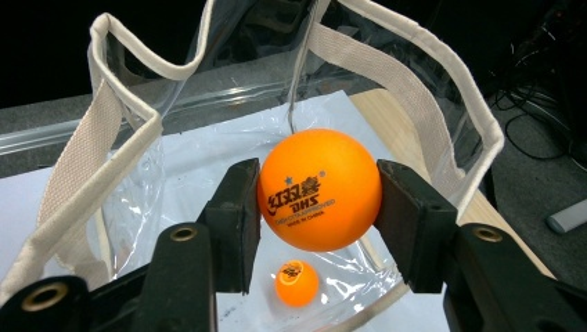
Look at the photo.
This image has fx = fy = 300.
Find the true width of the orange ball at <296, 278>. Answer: 3.7 centimetres
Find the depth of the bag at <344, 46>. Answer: 24.6 centimetres
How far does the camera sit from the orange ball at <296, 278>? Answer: 26.2 centimetres
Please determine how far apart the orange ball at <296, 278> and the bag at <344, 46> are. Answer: 20.1 centimetres
